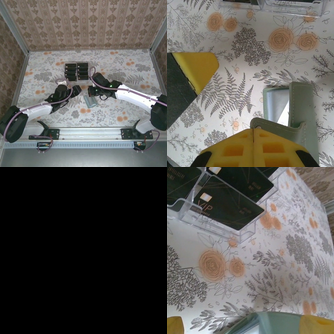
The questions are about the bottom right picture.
Operator: Give the lateral move that would center the gripper on the credit cards at pixel [229, 201]. Answer in a sentence.
Robot: Measured sideways from the fingers, the position of the credit cards at pixel [229, 201] is 1.3cm left.
Operator: Looking through the gripper camera, what's the vertical distance between the gripper's aim line and the credit cards at pixel [229, 201]? Answer in a sentence.
Robot: In the end effector frame, the vertical misalignment between the approach axis and the credit cards at pixel [229, 201] is 5.7cm up.
Operator: What depth does the camera see the credit cards at pixel [229, 201] at? Answer in a sentence.
Robot: The credit cards at pixel [229, 201] has a depth from the camera of 19.0cm.
